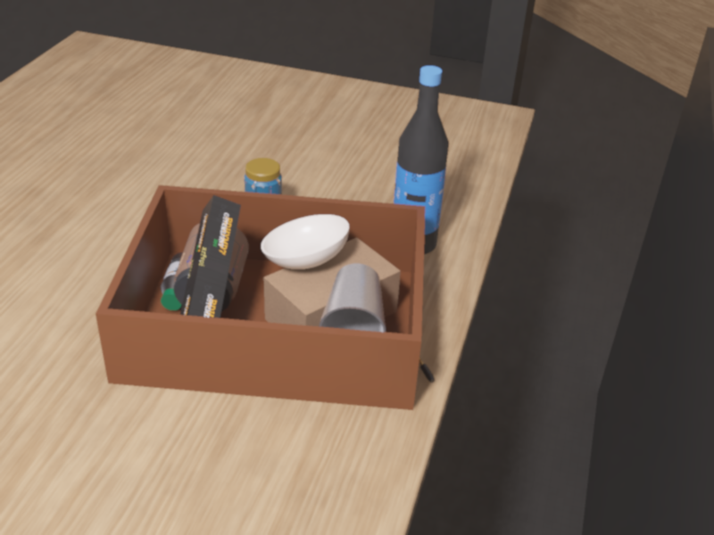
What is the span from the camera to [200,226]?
3.900 feet

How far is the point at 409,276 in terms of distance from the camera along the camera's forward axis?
52.90 inches

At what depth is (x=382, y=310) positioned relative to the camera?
3.609ft

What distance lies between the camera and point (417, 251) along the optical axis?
1.200 m

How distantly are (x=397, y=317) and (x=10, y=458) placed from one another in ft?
1.794

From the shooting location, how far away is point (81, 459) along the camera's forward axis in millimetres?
1038

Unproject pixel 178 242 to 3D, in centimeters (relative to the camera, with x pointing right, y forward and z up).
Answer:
(-27.8, 135.4, 3.8)

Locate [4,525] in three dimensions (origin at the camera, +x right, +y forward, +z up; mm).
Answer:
(-389, 961, -285)

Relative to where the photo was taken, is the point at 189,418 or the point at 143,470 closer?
the point at 143,470

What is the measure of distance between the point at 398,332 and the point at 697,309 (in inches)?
15.71

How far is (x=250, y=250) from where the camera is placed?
4.433 ft

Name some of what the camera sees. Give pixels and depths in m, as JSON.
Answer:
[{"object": "bowl", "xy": [306, 241], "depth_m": 1.268}, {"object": "box", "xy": [211, 259], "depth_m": 1.131}, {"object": "bottle", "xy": [424, 157], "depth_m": 1.284}, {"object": "cup", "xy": [358, 295], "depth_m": 1.085}]

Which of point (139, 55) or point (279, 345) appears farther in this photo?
point (139, 55)

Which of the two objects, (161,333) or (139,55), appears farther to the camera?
(139,55)

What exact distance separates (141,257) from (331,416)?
1.145 ft

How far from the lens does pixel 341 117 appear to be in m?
1.756

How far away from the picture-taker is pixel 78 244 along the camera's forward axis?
137.7cm

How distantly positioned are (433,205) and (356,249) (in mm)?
158
